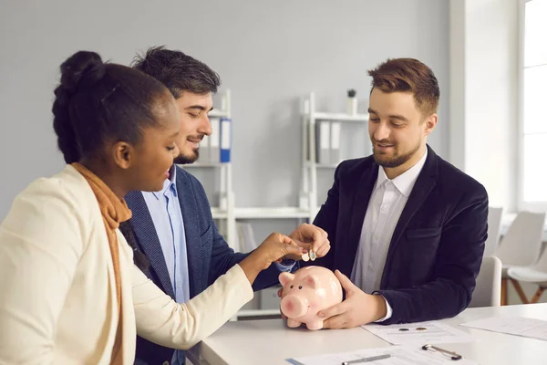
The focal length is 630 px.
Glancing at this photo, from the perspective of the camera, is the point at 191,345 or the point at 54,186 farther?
the point at 191,345

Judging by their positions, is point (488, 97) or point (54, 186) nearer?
point (54, 186)

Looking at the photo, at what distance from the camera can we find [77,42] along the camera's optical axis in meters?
4.40

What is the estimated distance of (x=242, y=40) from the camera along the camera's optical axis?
4.70 m

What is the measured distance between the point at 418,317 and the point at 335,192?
64 centimetres

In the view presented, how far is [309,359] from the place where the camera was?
1.29m

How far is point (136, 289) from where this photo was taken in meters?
1.33

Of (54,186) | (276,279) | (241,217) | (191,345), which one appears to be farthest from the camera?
(241,217)

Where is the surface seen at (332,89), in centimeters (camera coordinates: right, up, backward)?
(45, 71, -489)

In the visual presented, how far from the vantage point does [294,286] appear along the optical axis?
156 cm

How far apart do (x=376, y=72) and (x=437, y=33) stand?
3.48 m

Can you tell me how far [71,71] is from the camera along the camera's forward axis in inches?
44.6

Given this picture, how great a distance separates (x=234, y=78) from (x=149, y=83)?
355 cm

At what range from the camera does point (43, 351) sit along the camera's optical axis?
979 millimetres

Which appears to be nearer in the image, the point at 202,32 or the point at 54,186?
the point at 54,186

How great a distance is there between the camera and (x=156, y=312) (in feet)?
4.44

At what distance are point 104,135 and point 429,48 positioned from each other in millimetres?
4429

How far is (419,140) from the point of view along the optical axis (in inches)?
77.0

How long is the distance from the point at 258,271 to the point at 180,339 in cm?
25

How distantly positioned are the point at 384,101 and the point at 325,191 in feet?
9.79

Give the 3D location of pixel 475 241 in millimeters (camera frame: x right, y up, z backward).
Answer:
(564, -164, -1766)

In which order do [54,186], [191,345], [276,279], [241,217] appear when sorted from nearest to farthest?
[54,186], [191,345], [276,279], [241,217]

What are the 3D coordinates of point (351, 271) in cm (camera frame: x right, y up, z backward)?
(25, -28, -201)
